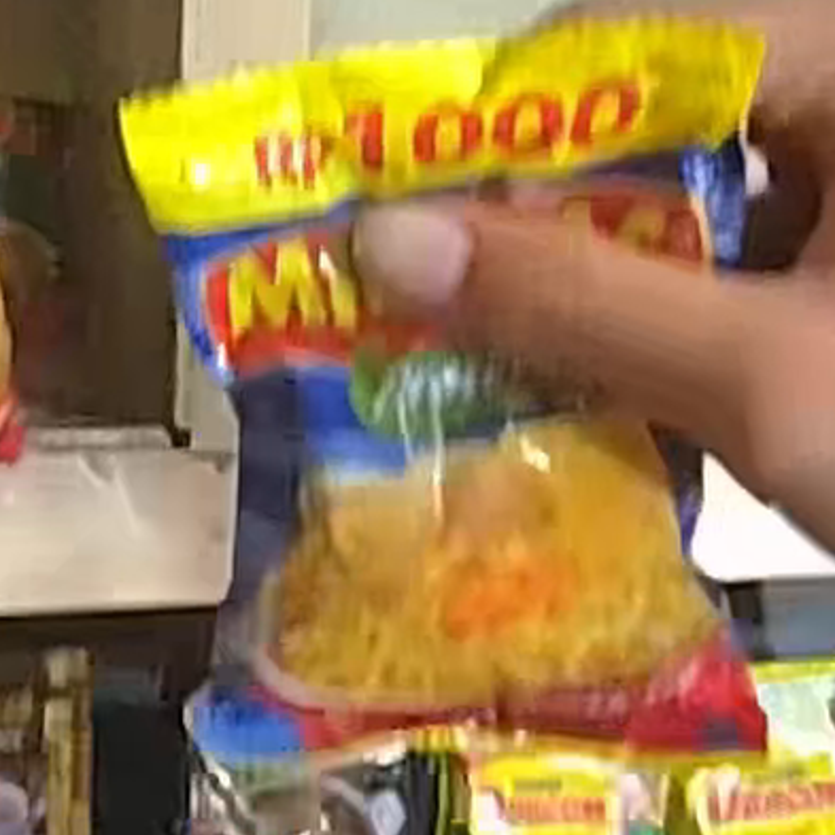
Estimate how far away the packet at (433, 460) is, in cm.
23.9
